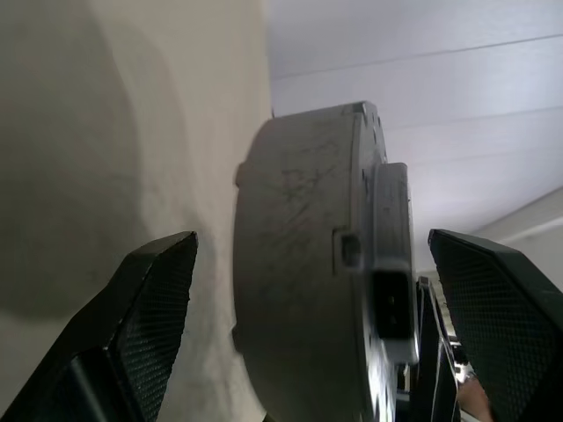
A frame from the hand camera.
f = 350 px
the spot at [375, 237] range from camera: 3.1 in
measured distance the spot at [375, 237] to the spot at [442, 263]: 1.3 in
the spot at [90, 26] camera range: 5.1 in
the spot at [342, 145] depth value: 3.2 in
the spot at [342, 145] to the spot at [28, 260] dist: 3.3 in
